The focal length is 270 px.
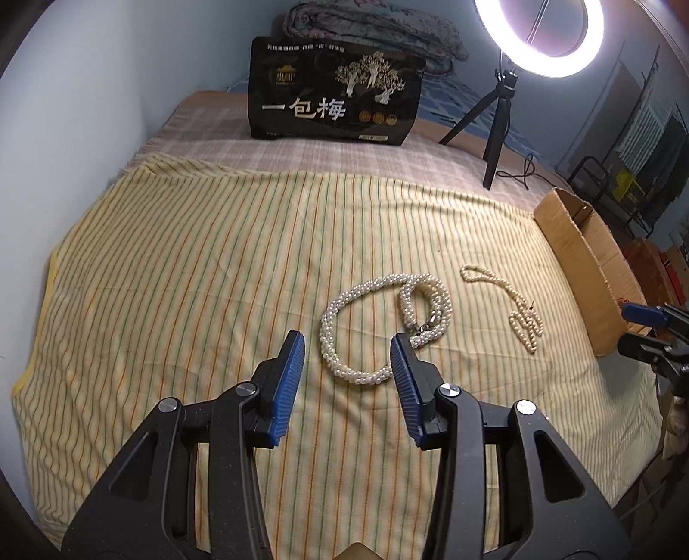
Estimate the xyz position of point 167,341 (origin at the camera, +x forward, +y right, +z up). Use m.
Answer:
(0.152, -0.125, -0.049)

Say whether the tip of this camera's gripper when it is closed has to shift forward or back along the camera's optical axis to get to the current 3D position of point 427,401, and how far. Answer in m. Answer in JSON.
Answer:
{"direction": "back", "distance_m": 0.058}

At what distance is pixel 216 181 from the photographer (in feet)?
0.805

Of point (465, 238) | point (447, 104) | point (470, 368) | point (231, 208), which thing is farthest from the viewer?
point (447, 104)

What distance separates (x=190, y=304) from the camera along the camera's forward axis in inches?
6.74

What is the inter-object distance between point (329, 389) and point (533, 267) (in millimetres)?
285

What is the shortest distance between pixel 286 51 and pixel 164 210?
234 mm

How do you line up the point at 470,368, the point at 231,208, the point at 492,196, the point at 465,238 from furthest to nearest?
the point at 492,196
the point at 465,238
the point at 231,208
the point at 470,368

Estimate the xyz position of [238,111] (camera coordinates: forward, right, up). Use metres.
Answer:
(0.357, -0.178, 0.267)

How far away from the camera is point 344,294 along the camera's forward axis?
0.646 ft

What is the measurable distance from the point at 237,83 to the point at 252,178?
52.4 centimetres

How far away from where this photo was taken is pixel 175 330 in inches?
6.22

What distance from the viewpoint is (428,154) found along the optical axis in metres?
0.379

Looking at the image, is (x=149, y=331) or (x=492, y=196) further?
(x=492, y=196)

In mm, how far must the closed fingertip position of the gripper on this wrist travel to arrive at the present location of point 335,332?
56

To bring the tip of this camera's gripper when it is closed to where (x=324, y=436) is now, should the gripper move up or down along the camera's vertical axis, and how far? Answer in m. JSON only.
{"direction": "down", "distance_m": 0.069}

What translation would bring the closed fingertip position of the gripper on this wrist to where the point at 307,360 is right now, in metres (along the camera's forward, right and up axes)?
(0.039, -0.025, -0.024)

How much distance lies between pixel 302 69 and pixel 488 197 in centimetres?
31.4

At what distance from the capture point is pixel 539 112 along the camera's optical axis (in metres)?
1.234

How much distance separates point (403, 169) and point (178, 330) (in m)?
0.315

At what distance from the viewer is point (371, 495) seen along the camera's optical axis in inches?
4.94

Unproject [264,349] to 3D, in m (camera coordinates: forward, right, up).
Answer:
(0.168, -0.054, -0.052)

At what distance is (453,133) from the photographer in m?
0.398

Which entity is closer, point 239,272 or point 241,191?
point 239,272

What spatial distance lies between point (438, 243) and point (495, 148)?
0.768ft

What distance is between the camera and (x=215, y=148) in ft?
0.943

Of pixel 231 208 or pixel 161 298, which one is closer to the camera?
pixel 161 298
